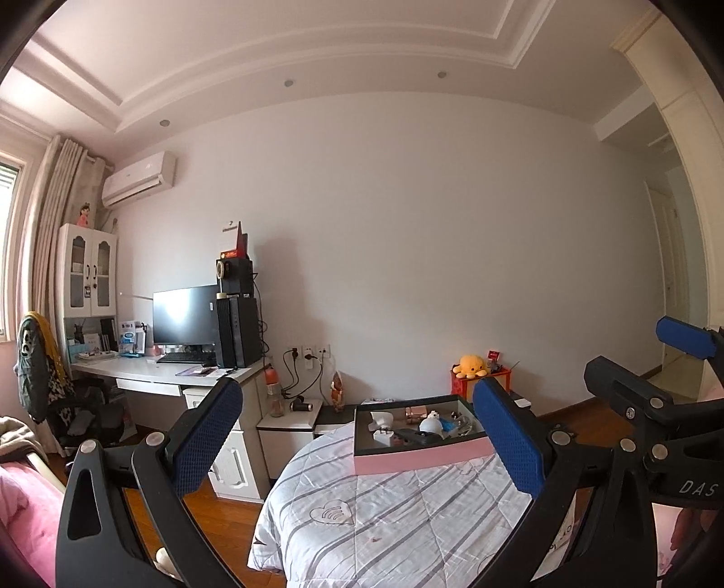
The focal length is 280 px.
The scene depth at point 480,112 is 1.65 m.
In this image, the depth of point 395,505 is roughly 0.34 m.
In this photo, of point 504,397 and point 540,367, the one closer to the camera is point 504,397.
The distance between the lens and point 357,365 is 1.63 m.
The distance between the lens and point 404,102 is 1.67 m.
The camera is separated from point 181,145 by 1.72 m.
